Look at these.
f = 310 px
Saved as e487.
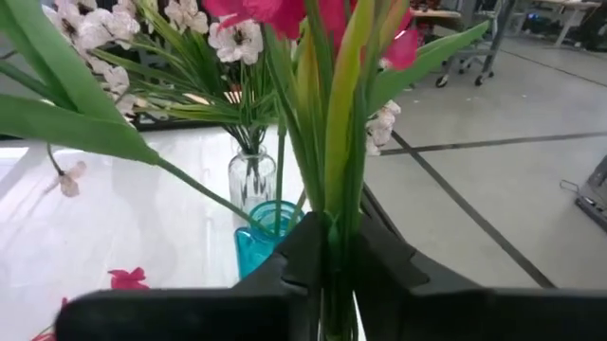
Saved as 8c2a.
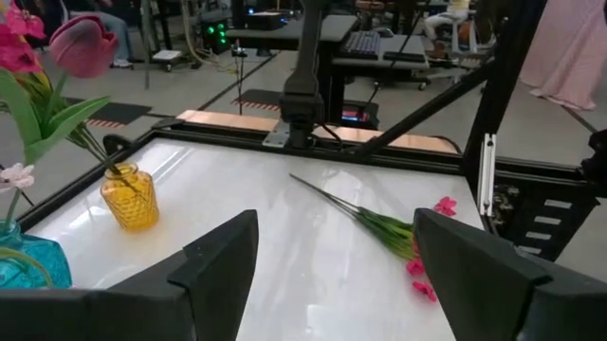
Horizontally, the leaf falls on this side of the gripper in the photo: left
